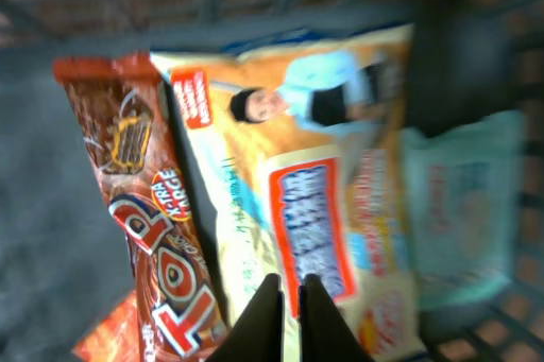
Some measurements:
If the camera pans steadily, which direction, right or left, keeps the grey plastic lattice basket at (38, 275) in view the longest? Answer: left
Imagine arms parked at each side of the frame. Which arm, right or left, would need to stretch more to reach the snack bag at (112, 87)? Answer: right
